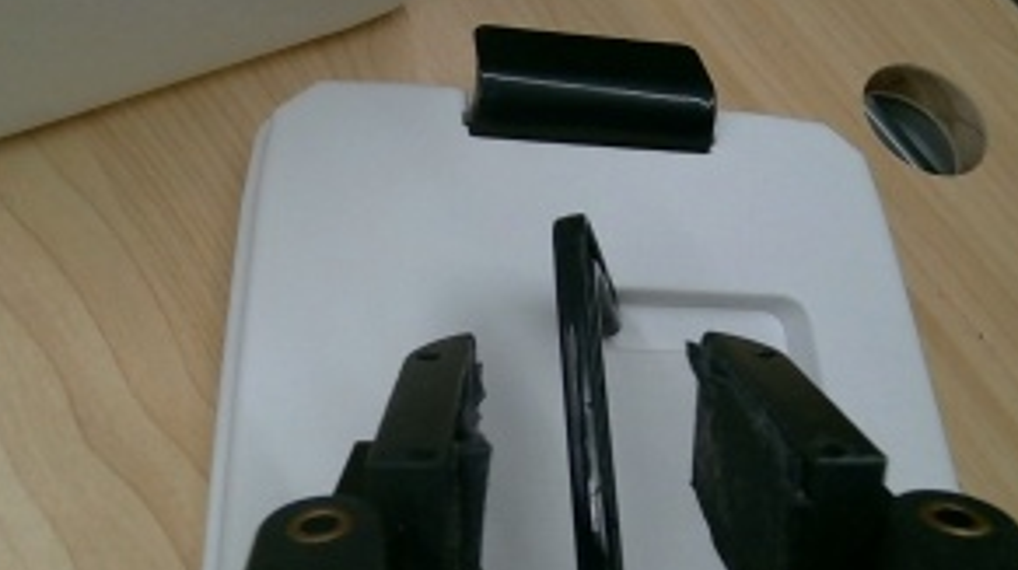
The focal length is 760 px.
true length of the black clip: 6.5 cm.
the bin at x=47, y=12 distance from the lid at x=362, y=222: 8.7 cm.
